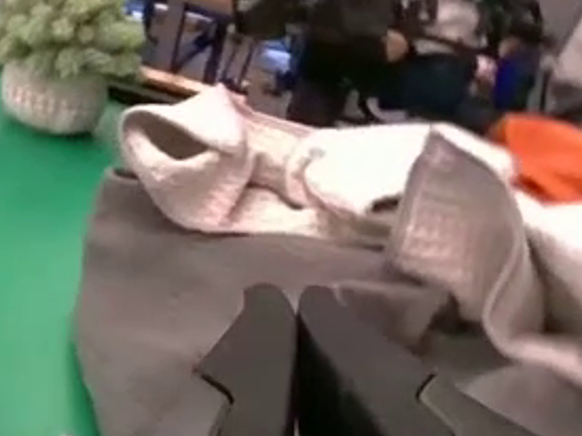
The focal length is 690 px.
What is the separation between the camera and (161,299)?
1.205ft

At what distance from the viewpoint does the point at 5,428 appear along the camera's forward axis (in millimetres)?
278

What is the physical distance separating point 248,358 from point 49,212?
401 mm

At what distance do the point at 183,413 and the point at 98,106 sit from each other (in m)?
0.57

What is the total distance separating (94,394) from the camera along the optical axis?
30.8 cm

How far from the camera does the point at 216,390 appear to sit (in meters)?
0.07

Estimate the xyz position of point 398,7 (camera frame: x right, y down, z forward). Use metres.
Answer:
(0.085, -0.170, 0.558)

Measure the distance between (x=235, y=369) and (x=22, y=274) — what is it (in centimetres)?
33.5

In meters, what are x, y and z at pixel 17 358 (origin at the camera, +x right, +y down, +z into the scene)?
(-0.130, 0.067, 0.315)

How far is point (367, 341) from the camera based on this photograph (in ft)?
0.28

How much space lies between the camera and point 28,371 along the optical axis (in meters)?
0.31

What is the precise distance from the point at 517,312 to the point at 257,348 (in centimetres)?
25.1

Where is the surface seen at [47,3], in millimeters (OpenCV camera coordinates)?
(-200, -176, 540)

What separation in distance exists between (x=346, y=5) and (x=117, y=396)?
1.168 ft

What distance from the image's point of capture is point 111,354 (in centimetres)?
33.2

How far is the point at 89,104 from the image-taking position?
0.59m

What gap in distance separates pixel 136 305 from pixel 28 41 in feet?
0.97

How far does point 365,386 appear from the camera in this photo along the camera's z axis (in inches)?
2.83
